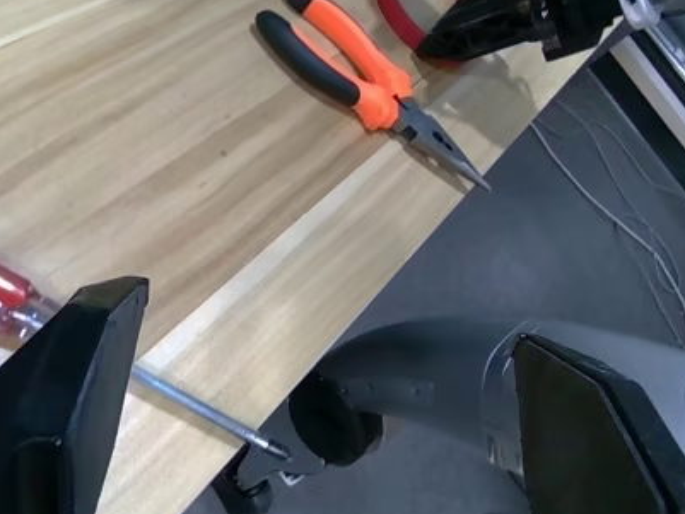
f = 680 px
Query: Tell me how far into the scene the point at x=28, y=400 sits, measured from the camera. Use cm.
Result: 7.9 cm
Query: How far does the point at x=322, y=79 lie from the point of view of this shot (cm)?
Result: 36.0 cm
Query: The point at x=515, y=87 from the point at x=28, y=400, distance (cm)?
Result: 44.2 cm
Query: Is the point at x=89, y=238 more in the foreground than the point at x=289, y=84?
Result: Yes
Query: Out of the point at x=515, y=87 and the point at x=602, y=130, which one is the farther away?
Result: The point at x=602, y=130
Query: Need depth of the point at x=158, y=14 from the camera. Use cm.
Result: 33.2 cm
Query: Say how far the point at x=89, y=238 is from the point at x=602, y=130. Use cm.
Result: 169.2 cm
